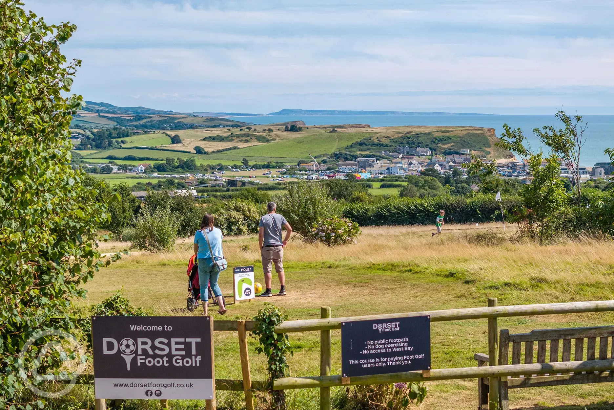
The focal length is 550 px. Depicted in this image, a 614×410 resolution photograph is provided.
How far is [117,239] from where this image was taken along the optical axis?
47.4m

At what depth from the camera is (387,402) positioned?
6.22 metres

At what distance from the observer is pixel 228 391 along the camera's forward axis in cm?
662

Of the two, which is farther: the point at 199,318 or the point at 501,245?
the point at 501,245

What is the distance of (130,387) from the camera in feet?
18.4

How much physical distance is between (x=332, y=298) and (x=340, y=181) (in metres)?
64.2

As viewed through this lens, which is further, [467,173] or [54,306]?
[467,173]

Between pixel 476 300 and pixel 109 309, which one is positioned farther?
pixel 476 300

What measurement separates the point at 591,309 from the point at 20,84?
653 cm

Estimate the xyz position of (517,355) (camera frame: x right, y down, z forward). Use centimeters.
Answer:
(231, 165, 602)

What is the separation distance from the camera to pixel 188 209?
47312 mm

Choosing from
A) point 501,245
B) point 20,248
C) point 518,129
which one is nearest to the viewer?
point 20,248

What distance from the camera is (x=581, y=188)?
28875 mm

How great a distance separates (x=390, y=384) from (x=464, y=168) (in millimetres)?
18519

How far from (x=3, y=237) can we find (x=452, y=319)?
4596mm

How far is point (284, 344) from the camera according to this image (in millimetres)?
5941

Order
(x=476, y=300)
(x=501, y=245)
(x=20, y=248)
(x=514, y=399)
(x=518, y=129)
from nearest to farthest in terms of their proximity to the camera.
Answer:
(x=20, y=248)
(x=514, y=399)
(x=476, y=300)
(x=501, y=245)
(x=518, y=129)

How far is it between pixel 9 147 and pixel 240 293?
6732mm

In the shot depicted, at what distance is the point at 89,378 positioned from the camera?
21.1 ft

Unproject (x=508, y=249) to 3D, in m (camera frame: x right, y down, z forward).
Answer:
(6.12, 1.34, 16.70)

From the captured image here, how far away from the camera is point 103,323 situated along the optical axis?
18.3ft

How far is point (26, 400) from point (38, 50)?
3967mm

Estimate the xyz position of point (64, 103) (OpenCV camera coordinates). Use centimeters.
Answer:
(-262, -110, 594)
